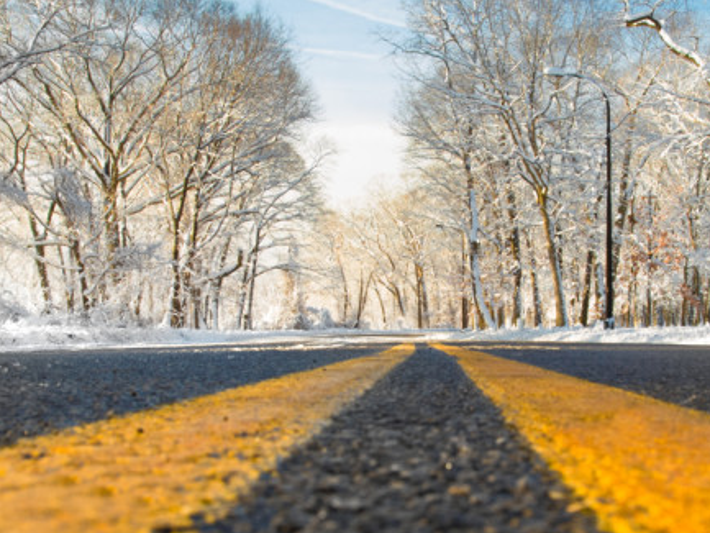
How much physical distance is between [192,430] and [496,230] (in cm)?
3914

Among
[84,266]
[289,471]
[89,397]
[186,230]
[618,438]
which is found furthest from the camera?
[186,230]

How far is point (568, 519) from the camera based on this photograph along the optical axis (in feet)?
5.03

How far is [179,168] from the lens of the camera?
3544 cm

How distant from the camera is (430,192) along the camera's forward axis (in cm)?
4389

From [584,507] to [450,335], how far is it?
34010 mm

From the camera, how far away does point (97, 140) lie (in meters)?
33.5

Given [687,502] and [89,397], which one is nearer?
[687,502]

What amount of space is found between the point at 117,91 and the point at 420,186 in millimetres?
17200

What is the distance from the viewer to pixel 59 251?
3214 centimetres

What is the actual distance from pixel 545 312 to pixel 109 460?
64324 mm

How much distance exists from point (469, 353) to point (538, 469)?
869cm

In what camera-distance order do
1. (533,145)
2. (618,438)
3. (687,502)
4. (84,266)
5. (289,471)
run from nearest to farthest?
1. (687,502)
2. (289,471)
3. (618,438)
4. (84,266)
5. (533,145)

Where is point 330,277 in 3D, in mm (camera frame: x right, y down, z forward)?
(-1889, 1165, 72320)

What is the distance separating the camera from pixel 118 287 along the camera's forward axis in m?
29.2

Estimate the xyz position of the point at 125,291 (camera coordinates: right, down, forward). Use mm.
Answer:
(-7559, 918, 29391)

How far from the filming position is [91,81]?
106 feet

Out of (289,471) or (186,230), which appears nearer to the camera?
(289,471)

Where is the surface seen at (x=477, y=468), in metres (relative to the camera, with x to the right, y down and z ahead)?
(0.31, 0.50, 2.11)

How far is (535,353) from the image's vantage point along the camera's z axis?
10.7m

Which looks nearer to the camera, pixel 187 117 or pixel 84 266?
pixel 84 266

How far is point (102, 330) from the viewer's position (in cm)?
2299

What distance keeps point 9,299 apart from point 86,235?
578cm
